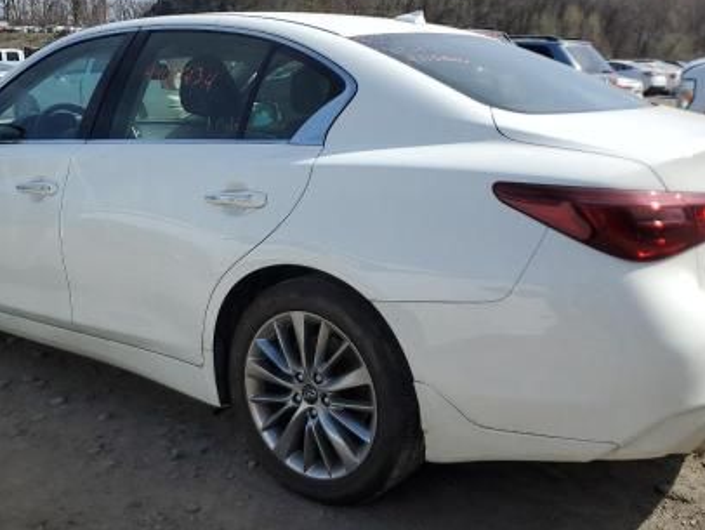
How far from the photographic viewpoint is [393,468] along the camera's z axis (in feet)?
8.96

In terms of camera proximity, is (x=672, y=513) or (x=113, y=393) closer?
(x=672, y=513)

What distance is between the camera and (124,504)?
9.79 feet

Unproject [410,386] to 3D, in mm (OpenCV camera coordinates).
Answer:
(176, 370, 2650)

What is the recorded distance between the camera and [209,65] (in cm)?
332

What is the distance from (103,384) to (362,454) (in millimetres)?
1676

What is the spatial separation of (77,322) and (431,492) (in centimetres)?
158

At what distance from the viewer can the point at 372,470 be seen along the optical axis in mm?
2747

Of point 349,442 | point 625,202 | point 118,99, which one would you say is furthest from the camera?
point 118,99

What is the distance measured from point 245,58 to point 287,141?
0.46m

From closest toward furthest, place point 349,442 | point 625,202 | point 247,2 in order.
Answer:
point 625,202, point 349,442, point 247,2

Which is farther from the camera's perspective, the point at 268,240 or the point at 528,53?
the point at 528,53

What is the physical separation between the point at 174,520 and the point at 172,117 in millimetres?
1489

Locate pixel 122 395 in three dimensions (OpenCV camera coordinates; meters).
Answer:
(-1.03, 0.58, 3.88)

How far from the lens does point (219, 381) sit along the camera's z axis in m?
3.13

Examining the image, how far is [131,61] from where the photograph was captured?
11.6ft

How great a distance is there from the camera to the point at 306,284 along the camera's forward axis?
9.18ft

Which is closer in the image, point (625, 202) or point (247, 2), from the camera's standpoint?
point (625, 202)

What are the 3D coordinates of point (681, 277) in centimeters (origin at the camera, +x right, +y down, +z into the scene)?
(88, 3, 236)

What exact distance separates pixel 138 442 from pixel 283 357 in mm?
890

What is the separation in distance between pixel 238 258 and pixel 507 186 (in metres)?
0.96

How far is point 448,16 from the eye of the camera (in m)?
79.9

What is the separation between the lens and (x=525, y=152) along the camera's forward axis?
2.53 meters
